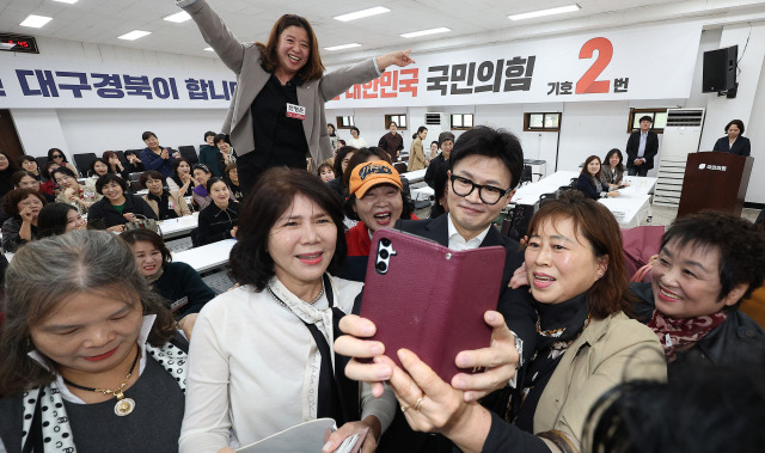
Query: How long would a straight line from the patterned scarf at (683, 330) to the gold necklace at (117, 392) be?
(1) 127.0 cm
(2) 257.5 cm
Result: 1
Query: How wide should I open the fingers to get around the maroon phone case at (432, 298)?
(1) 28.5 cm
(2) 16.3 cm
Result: 2
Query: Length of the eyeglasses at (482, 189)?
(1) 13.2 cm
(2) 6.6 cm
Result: 1
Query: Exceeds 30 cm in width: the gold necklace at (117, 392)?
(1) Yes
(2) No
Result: 2
